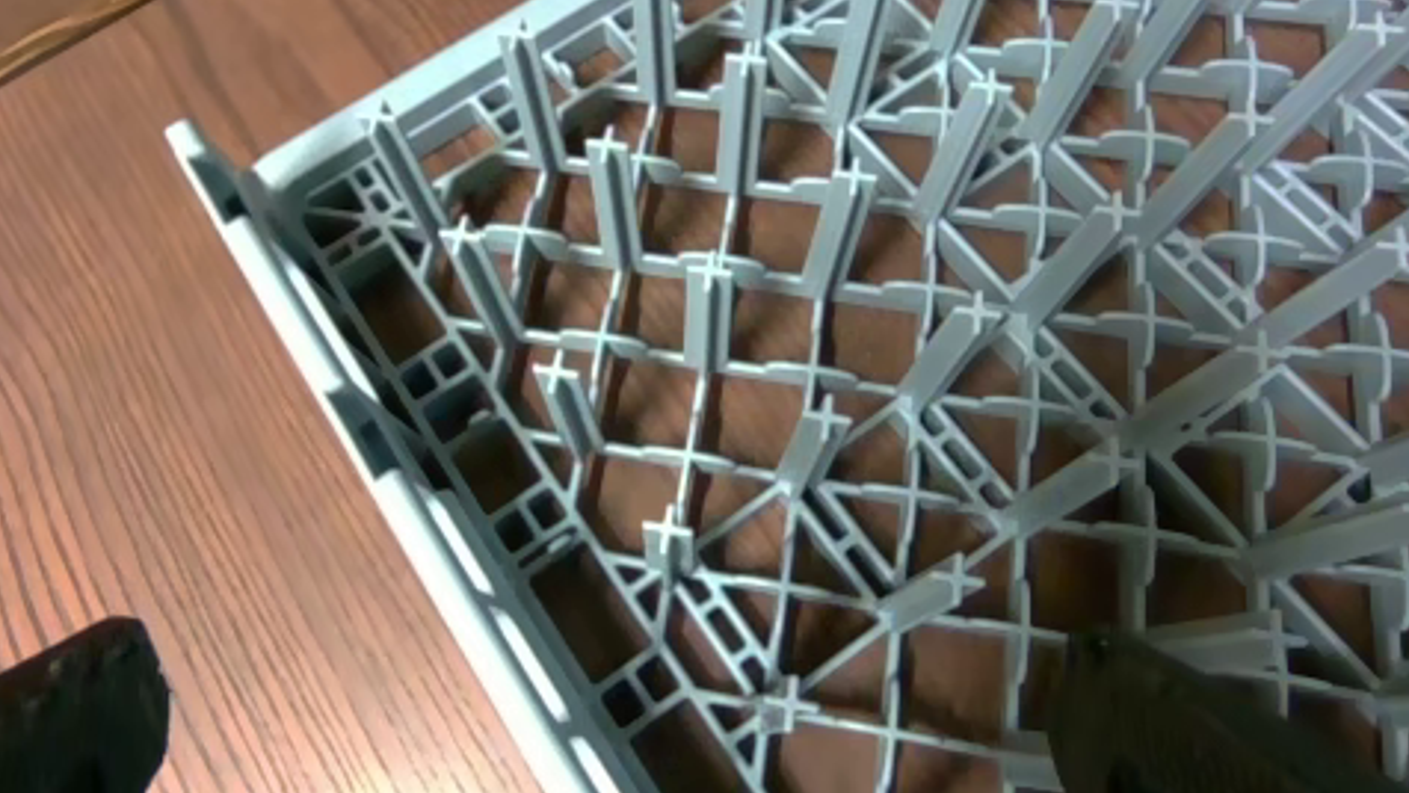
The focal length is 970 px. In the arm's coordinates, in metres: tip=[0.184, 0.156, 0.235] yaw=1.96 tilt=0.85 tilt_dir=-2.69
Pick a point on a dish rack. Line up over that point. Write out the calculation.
Dish rack: at (886, 338)
Spot straight below the gripper: (641, 718)
Gap right in the image ≈ 0.092 m
Gap up in the image ≈ 0.133 m
Image right, in the arm's axes = (cos(yaw), sin(yaw)) = (cos(1.96), sin(1.96)) = (-0.379, 0.925)
Image up, in the arm's axes = (-sin(yaw), cos(yaw)) = (-0.925, -0.379)
Move = gap right × image right + gap up × image up = 0.092 × (-0.379, 0.925) + 0.133 × (-0.925, -0.379) = (-0.158, 0.035) m
Goal = tip + move = (0.184, 0.156) + (-0.158, 0.035) = (0.026, 0.191) m
Distance to move = √((-0.158)² + 0.035²) = 0.162 m
Lined up to begin with (within 0.02 m)? 0.162 ≥ 0.02, so no
